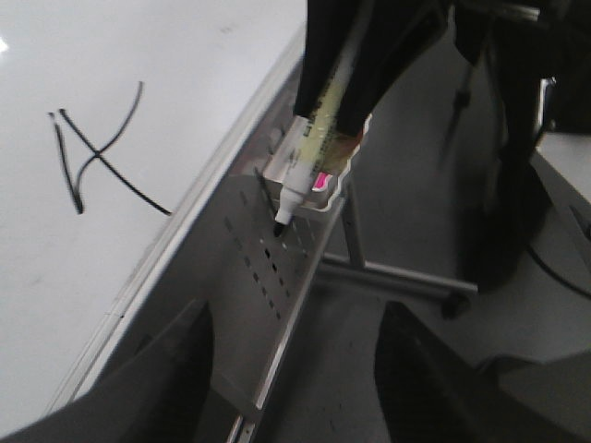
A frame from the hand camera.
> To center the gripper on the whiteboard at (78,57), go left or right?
left
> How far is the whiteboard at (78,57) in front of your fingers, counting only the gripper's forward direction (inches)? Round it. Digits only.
11
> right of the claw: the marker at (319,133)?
yes
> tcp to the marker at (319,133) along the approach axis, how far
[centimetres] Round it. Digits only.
11
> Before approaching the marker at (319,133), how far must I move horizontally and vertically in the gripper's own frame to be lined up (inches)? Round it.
1 to the right, 1 up
